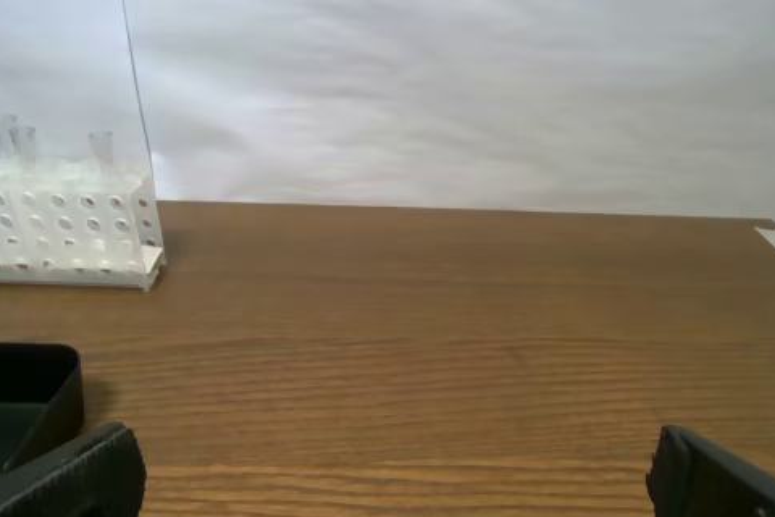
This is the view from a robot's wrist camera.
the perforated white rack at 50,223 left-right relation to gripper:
left
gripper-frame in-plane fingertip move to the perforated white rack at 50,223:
28.4 centimeters to the left, then 7.6 centimeters down
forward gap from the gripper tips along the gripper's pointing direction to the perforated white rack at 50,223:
32.3 centimeters
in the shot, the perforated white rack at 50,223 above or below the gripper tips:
above
